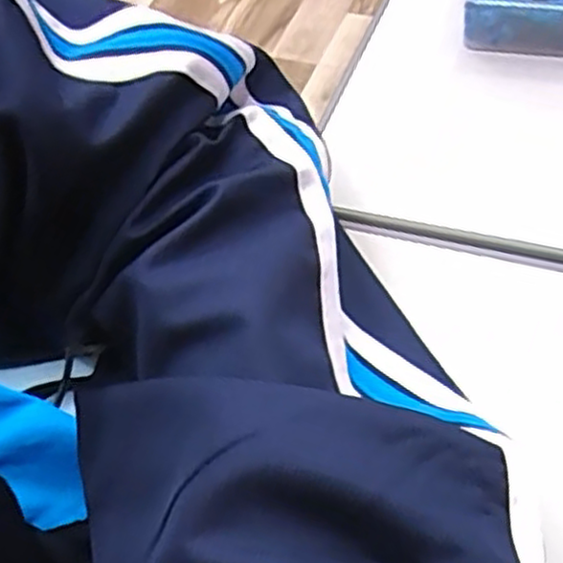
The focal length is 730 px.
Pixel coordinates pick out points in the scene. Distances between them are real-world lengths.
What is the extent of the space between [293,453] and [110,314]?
91 millimetres

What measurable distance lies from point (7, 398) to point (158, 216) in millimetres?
234

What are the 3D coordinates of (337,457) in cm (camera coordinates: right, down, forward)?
(1.5, 4.8, 19.5)

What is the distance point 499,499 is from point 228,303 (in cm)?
10.2

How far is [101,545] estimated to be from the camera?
9.21 inches

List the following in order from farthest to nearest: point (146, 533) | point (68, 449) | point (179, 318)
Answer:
point (68, 449) > point (179, 318) > point (146, 533)

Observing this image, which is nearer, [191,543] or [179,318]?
[191,543]

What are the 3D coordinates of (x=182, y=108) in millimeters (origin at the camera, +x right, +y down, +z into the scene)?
(-33, -58, 267)

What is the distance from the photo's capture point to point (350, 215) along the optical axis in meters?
0.329

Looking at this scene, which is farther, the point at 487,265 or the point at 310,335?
the point at 487,265

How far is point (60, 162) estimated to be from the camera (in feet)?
0.768

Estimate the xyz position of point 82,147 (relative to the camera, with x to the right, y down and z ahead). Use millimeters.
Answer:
(-59, -39, 234)

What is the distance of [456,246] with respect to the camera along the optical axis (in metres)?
0.315

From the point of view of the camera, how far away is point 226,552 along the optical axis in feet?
0.612

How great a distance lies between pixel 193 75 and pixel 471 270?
0.460 feet

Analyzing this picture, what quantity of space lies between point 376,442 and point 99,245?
12.6 centimetres

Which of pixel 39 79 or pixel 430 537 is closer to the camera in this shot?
pixel 430 537

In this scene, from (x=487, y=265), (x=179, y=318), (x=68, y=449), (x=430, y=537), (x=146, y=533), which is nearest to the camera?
(x=430, y=537)

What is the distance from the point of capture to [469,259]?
0.314 meters

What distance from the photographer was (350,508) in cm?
19.0

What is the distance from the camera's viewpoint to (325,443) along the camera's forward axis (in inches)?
7.76

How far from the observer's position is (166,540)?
198 mm

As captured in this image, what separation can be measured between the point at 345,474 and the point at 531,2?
0.279 metres
